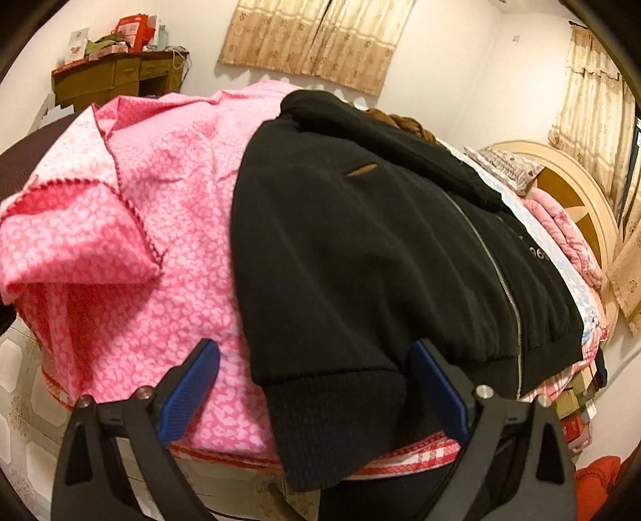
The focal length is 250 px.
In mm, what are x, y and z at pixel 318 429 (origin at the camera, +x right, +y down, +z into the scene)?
(1, 60, 80)

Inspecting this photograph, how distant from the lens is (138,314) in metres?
0.105

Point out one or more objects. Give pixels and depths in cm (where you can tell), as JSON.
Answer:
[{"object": "black zip-up jacket", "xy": [372, 257], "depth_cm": 12.8}, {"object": "pink patterned blanket", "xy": [132, 224], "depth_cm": 9.7}, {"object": "wooden headboard", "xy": [569, 188]}, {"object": "cluttered wooden desk", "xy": [116, 76]}, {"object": "brown garment", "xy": [400, 124]}]

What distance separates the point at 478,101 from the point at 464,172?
239.2 centimetres

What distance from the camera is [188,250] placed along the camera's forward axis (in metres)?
0.130

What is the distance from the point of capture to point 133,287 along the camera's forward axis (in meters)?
0.110

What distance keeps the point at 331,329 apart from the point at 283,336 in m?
0.021

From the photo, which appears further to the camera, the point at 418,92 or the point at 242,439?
the point at 418,92

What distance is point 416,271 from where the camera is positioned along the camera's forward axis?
0.132 metres

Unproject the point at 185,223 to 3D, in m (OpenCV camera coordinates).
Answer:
(-0.082, -0.032, 0.137)

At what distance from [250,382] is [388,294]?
8.1 cm

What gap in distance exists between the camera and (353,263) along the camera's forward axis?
126mm

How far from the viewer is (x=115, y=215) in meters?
0.083

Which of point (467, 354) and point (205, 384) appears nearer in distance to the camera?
point (205, 384)

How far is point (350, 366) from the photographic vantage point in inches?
3.70

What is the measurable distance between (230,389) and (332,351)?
53mm

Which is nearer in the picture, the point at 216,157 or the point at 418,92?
the point at 216,157

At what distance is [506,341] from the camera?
0.137 m
